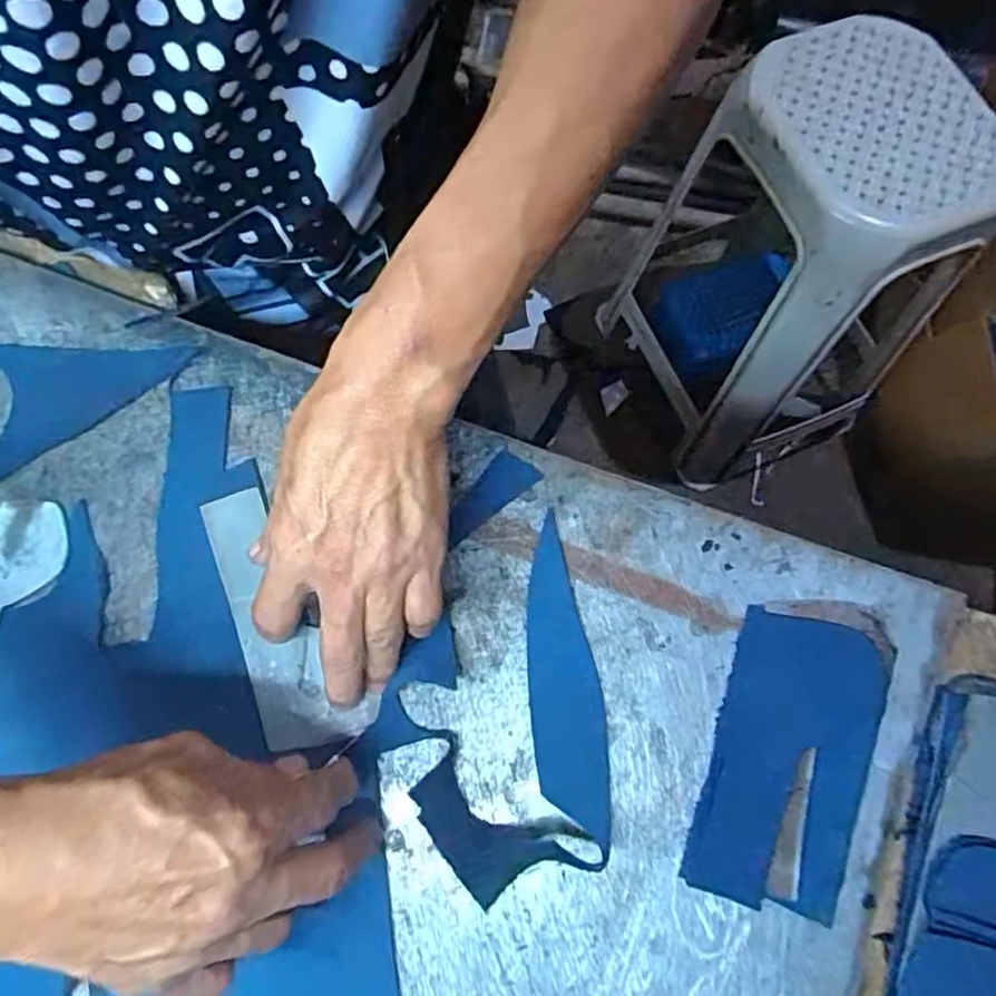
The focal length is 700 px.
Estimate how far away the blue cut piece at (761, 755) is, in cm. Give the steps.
Edges: (826, 621), (755, 909)
Real size ~ 14.6 cm
Apparent size = sqrt((826 - 755)**2 + (909 - 621)**2) = 297 px
Distance = focal length * real size / apparent size = 700 * 14.6 / 297 = 34.4 cm
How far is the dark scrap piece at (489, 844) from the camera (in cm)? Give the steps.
Edges: (452, 744), (587, 870)
Real size ~ 8.7 cm
Apparent size = sqrt((587 - 452)**2 + (870 - 744)**2) = 185 px
Distance = focal length * real size / apparent size = 700 * 8.7 / 185 = 32.9 cm
